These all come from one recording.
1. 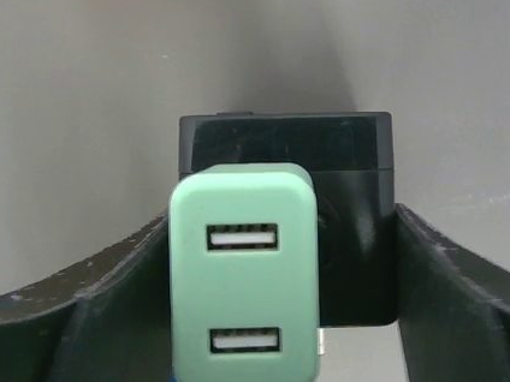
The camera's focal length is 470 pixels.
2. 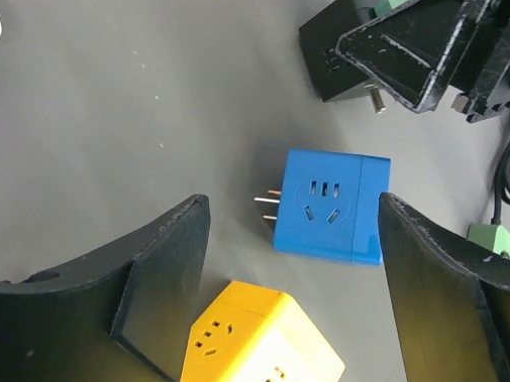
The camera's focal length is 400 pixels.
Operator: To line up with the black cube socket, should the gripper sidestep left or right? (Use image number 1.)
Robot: right
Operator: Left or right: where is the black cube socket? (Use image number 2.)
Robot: right
